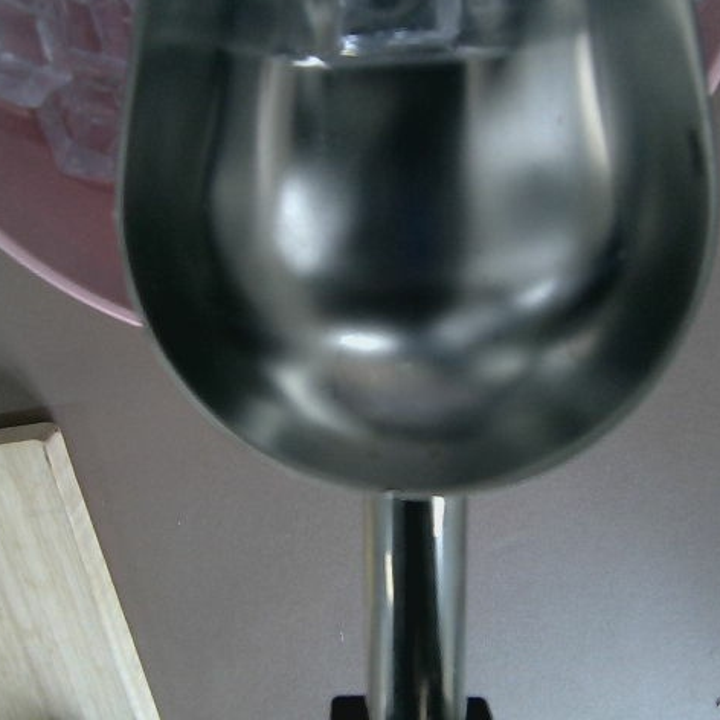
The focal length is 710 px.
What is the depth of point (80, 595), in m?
0.288
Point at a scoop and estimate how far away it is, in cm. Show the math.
Pixel: (415, 212)
Endpoints: (163, 353), (670, 353)
Span in the image = 670 - 163 = 507 px
Real span ≈ 8.7 cm
Distance = focal length × real span / span in the image = 710 × 8.7 / 507 = 12.2 cm
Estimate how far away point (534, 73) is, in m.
0.123
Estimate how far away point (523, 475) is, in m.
0.117
